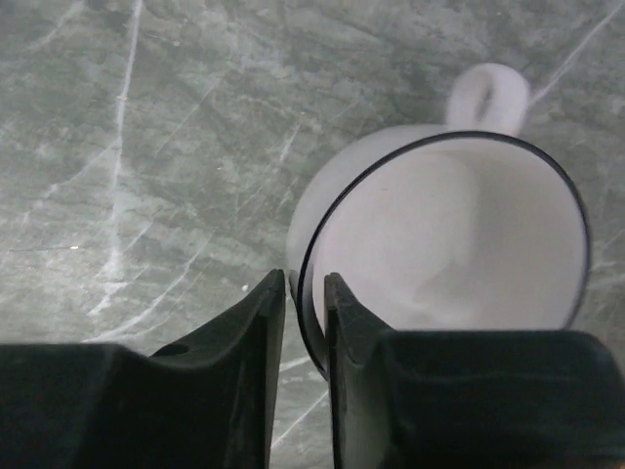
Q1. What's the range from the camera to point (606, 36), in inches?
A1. 6.7 in

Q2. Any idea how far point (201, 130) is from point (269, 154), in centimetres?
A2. 2.8 cm

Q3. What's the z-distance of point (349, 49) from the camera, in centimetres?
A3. 15.3 cm

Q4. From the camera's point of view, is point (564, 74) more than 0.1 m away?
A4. Yes

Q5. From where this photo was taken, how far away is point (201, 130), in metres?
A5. 0.152 m

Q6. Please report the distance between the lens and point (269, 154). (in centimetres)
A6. 16.0 cm

